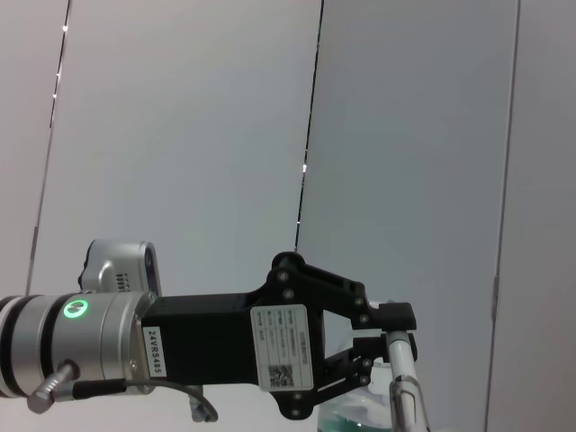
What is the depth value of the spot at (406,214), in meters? 0.696 m
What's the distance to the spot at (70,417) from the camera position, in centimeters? 62.0 cm
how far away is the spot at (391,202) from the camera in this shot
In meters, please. 0.721 m
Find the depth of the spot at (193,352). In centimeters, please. 25.6 cm
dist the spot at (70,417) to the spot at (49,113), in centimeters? 37.9 cm
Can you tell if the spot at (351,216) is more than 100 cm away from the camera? no
